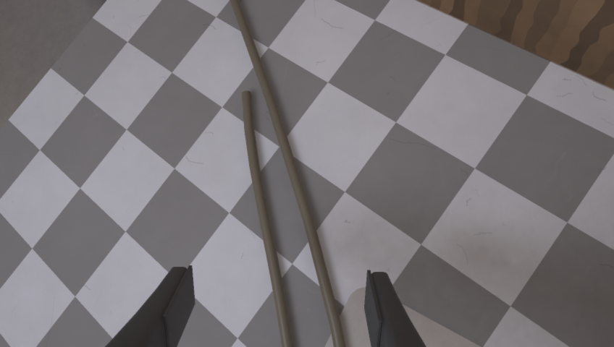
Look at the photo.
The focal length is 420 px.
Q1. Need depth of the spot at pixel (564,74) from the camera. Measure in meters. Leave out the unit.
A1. 0.221

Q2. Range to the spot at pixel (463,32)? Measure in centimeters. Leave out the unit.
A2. 24.1

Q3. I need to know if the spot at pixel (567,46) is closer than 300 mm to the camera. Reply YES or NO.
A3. NO

